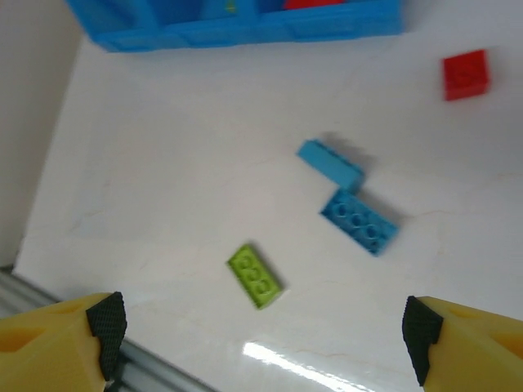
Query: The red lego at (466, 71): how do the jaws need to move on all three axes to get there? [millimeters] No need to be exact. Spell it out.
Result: one hundred sixty-seven millimetres to the right, forty-six millimetres up, two hundred fourteen millimetres forward
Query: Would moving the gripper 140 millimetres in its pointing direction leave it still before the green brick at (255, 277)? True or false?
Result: true
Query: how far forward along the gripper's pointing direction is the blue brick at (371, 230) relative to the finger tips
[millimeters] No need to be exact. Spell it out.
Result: one hundred sixty-seven millimetres
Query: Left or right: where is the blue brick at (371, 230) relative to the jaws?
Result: right
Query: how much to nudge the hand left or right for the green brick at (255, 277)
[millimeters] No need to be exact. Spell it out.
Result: eight millimetres to the left
